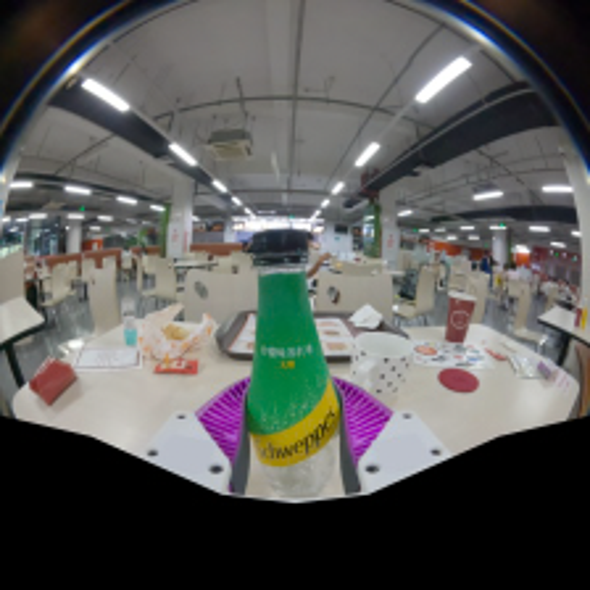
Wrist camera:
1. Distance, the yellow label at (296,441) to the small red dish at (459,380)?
Just about 380mm.
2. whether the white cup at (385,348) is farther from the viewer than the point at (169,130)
no
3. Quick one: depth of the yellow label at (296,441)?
Maybe 91mm.
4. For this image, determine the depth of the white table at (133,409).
Roughly 218mm from the viewpoint.
